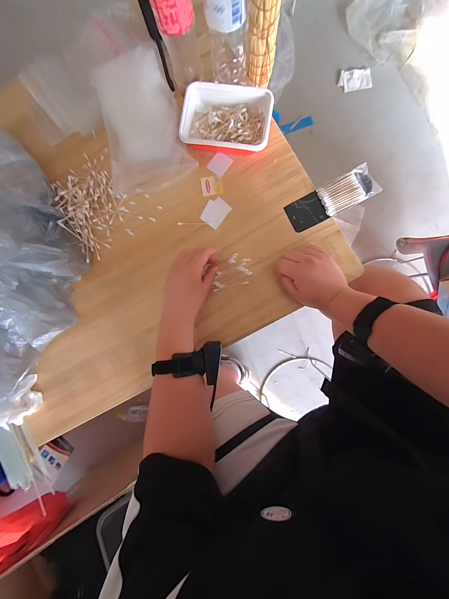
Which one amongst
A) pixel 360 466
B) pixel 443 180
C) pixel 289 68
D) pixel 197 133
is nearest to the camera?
pixel 360 466

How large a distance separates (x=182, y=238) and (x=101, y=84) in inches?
12.31

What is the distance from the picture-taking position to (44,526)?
1.929 feet

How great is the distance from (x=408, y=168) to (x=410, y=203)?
0.421 feet

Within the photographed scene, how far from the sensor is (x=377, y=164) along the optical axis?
0.847 m

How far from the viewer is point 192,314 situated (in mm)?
379

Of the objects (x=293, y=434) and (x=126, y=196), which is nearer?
(x=293, y=434)

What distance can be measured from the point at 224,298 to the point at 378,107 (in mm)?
1056

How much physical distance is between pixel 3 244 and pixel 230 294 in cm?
38.8

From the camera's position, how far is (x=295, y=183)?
43.2 cm

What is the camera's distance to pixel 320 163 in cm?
90.0

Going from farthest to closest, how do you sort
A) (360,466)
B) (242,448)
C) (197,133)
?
(197,133) → (242,448) → (360,466)

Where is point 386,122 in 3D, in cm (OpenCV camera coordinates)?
(63.2, -68.9, 85.3)

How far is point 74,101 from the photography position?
476mm

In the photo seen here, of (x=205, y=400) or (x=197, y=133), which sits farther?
(x=197, y=133)

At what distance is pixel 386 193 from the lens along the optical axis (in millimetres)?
856

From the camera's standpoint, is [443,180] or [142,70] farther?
[443,180]

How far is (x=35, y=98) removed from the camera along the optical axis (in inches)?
18.90

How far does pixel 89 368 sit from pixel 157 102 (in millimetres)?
552

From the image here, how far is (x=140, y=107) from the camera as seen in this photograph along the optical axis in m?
0.425

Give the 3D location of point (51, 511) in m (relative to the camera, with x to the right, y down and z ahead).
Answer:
(-0.479, 0.584, 0.606)

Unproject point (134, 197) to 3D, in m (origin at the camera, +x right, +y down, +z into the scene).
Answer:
(-0.190, -0.214, 0.460)

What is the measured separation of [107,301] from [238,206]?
33.7 centimetres
